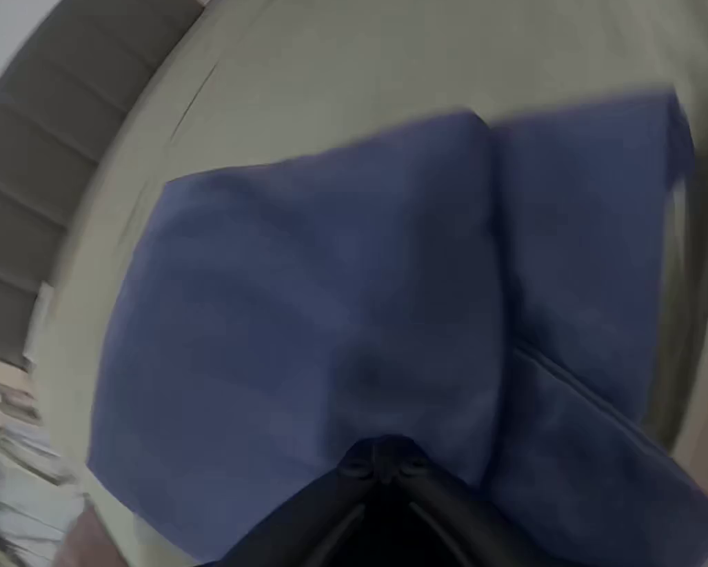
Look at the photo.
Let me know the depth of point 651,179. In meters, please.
roughly 0.08 meters

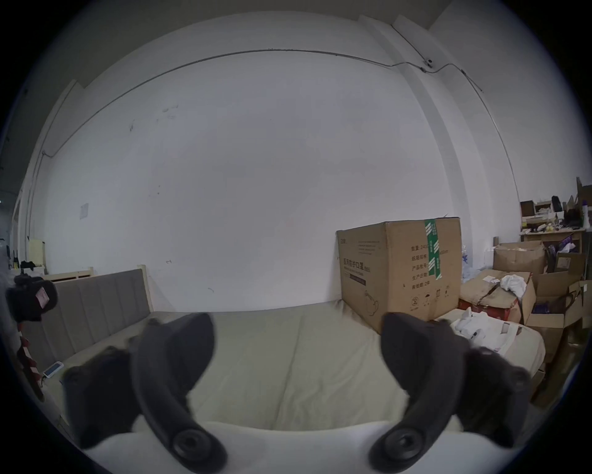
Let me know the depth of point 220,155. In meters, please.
roughly 1.16 meters

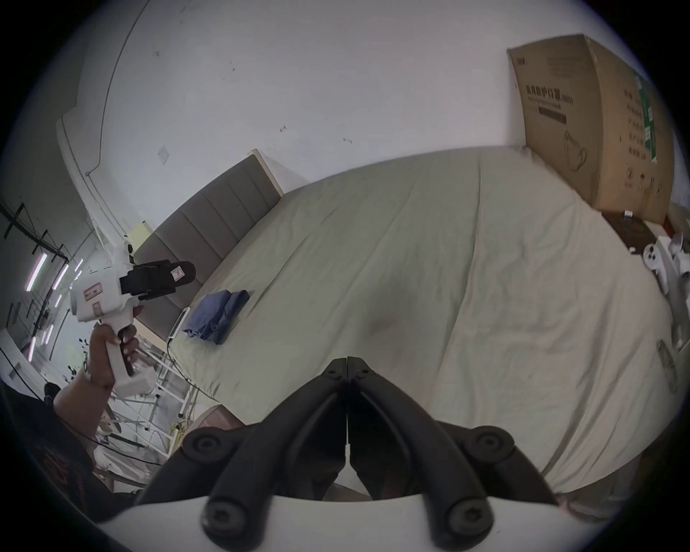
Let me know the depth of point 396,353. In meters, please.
roughly 0.29 meters

